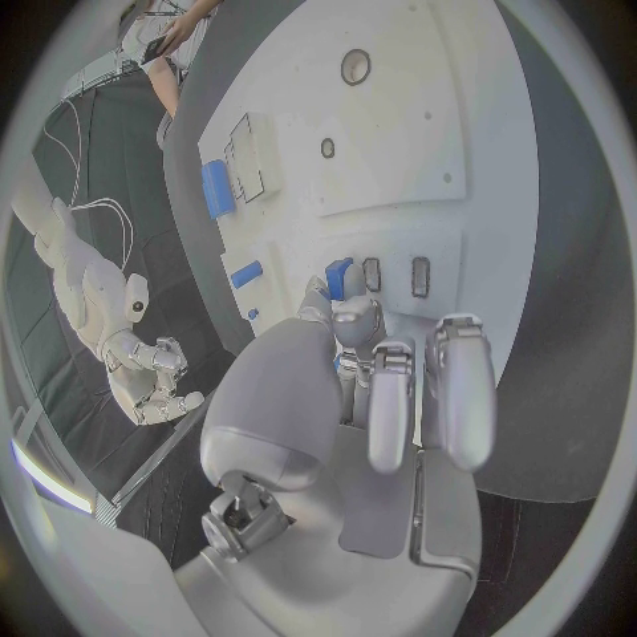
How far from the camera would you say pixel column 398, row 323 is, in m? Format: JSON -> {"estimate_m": 0.146}
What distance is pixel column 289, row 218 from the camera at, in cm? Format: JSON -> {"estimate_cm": 16.7}
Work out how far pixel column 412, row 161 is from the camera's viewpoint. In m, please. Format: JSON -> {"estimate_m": 0.082}
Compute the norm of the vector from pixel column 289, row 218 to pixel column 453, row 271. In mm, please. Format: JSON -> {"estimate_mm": 148}
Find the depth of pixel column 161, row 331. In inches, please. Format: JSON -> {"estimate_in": 31.6}
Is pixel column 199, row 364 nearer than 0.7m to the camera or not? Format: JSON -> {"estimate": false}
